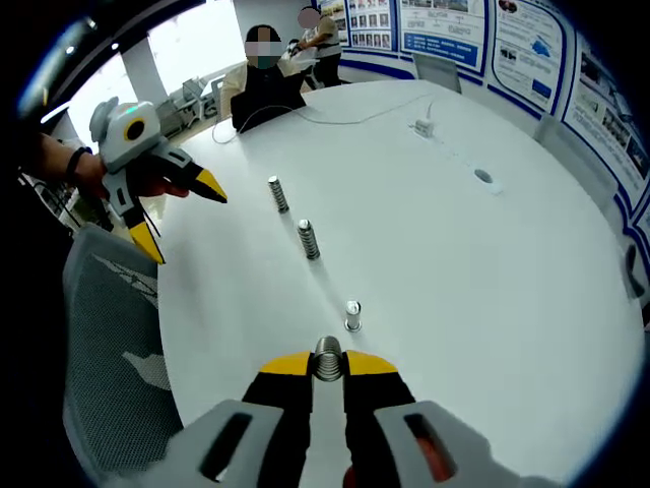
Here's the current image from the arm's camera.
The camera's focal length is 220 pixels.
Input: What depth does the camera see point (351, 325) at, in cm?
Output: ~18.9 centimetres.
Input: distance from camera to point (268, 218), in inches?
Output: ~11.6 inches.
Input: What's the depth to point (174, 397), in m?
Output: ~0.162 metres.
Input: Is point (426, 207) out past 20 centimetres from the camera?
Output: Yes.
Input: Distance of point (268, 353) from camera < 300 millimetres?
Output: Yes.
